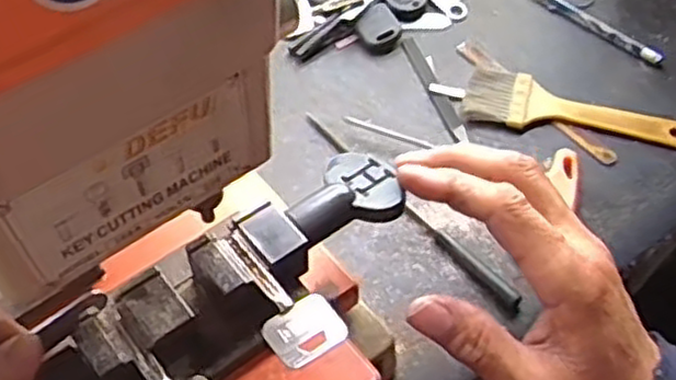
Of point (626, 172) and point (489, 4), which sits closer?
point (626, 172)

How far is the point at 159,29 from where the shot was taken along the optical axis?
202 millimetres

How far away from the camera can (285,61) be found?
0.516 metres

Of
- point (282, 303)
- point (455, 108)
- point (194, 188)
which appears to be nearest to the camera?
point (194, 188)

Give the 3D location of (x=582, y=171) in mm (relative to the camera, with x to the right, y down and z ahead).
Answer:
(144, -11, 460)

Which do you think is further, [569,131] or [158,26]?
[569,131]

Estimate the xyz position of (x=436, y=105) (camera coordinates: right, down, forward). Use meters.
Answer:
(0.063, -0.053, 0.496)

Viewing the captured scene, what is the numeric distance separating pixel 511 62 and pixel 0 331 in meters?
0.360

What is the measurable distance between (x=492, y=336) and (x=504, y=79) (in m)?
0.230

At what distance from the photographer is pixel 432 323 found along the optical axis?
1.049 ft

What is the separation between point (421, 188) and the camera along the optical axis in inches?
13.04

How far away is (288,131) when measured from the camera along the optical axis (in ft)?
1.592

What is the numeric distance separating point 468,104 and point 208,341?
0.250m

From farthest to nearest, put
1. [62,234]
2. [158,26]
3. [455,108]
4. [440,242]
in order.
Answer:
[455,108], [440,242], [62,234], [158,26]

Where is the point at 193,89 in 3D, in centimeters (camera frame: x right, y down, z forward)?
(-4.2, -2.9, 22.8)

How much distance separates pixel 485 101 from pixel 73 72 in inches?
13.25

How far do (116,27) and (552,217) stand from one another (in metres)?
0.212

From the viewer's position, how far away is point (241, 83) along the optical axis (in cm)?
23.9

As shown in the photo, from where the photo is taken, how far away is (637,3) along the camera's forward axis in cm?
54.1

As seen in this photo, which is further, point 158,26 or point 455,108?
point 455,108

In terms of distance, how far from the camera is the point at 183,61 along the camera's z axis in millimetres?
215

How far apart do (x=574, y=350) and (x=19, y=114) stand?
230 millimetres

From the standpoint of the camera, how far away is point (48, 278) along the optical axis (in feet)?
0.788
